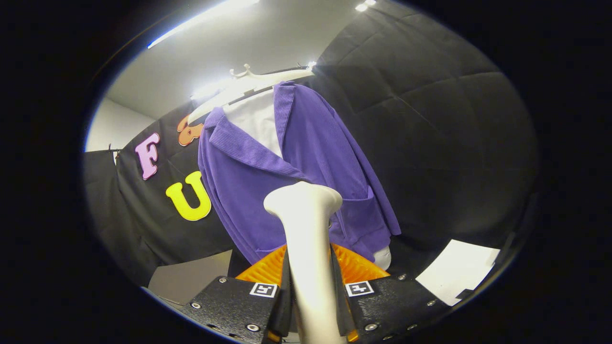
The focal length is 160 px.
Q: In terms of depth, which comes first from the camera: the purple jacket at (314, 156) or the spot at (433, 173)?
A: The purple jacket at (314, 156) sits closer.
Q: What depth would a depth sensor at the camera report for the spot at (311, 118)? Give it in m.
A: Somewhere near 0.34 m.
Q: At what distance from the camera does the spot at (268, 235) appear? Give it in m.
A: Close to 0.34 m.
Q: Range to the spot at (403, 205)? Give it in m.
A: The spot at (403, 205) sits about 0.76 m away.
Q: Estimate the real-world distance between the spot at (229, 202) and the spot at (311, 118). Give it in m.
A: roughly 0.29 m
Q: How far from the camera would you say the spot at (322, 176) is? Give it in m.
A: It's about 0.34 m away.
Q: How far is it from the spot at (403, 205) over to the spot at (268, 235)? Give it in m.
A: roughly 0.75 m
